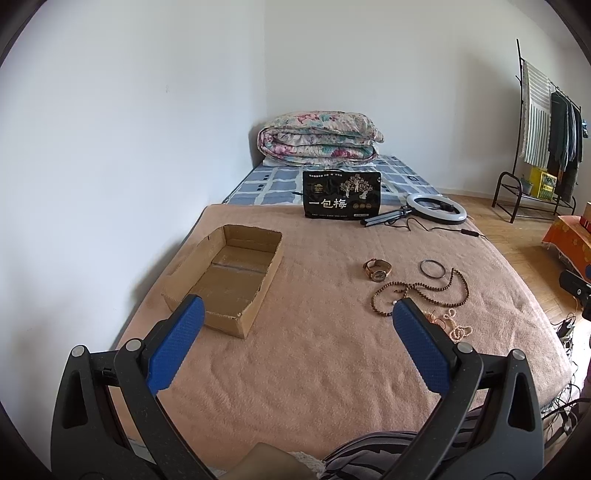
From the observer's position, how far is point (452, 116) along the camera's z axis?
55.49 inches

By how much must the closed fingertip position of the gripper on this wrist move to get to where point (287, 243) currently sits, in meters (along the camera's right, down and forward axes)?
(-0.021, -0.010, 0.467)

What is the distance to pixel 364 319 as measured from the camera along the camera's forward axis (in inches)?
14.80

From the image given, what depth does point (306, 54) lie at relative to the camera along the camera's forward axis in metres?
1.313

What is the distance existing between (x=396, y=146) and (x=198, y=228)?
63.89 inches

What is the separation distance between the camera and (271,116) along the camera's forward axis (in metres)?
1.590

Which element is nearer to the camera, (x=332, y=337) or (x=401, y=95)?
(x=332, y=337)

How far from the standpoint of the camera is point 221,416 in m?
0.228

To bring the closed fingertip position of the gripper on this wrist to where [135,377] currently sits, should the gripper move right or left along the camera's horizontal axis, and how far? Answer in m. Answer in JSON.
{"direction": "left", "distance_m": 0.053}

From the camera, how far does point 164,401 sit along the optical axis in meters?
0.232

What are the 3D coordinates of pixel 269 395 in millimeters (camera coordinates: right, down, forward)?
(-38, 230, 265)

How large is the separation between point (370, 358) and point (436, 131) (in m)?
1.911

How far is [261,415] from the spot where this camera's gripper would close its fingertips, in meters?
0.242

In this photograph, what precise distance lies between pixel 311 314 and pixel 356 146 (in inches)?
44.56

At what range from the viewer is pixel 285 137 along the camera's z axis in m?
1.225

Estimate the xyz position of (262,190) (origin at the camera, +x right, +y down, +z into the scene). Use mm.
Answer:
(-147, -192, 991)

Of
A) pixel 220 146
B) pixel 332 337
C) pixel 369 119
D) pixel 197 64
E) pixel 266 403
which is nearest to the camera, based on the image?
pixel 266 403

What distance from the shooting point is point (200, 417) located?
22.2 centimetres

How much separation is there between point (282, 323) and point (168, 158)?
50.4cm

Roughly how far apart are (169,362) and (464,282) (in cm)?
56.8

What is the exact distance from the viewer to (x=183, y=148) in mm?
590

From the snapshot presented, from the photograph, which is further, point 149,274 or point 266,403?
point 149,274

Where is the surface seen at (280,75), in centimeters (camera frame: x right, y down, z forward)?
(-11.5, -119.3, 141.4)

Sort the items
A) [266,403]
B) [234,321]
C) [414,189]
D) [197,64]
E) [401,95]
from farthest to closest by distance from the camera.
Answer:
[401,95] → [414,189] → [197,64] → [234,321] → [266,403]

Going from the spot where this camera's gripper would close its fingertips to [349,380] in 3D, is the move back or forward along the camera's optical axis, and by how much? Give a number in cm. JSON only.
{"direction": "forward", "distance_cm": 14.8}

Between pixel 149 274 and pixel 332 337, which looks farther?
pixel 149 274

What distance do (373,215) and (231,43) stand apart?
102.1 cm
